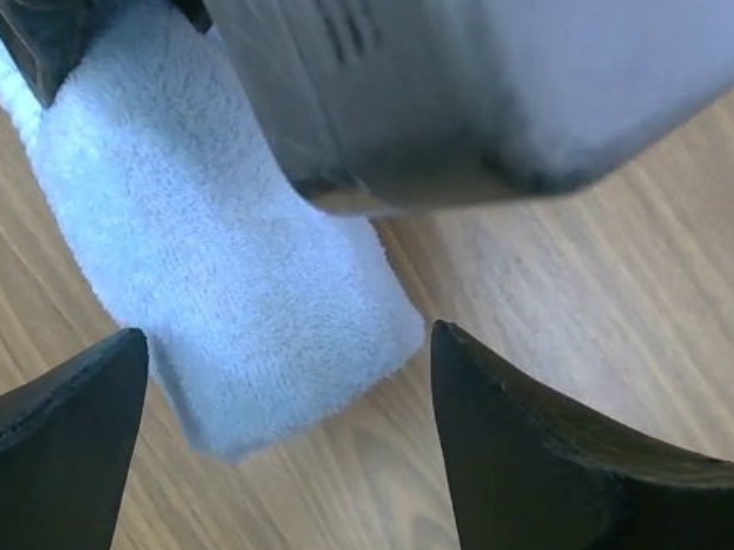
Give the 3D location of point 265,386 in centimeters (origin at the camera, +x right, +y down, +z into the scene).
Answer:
(-2.3, 2.5, 14.8)

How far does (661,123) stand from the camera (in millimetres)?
41

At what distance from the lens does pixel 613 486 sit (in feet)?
0.209

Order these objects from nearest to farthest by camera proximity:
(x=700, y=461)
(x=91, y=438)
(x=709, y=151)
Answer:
(x=700, y=461) < (x=91, y=438) < (x=709, y=151)

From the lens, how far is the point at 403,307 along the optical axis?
164 millimetres

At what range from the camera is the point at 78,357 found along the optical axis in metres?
0.118

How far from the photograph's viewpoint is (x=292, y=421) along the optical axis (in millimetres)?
148

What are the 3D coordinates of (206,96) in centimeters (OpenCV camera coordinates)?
(-3.8, -4.2, 15.2)

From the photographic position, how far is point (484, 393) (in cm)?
10.6

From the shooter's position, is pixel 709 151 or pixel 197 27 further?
pixel 709 151

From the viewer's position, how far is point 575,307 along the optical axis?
213 mm

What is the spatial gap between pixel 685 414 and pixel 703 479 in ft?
0.545

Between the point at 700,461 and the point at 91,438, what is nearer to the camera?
the point at 700,461

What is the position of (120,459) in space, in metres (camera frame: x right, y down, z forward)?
(-0.049, 0.036, 0.126)

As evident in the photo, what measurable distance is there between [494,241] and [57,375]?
0.464ft

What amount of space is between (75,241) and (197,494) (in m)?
0.109

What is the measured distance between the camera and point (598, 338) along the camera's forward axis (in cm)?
21.4

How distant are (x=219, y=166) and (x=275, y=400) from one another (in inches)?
2.18

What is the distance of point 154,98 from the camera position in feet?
0.484

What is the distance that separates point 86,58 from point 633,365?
7.18 inches

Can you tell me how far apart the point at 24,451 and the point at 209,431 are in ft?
0.228

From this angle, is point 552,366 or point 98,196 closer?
point 98,196

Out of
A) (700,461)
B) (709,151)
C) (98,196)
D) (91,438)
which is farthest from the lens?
(709,151)
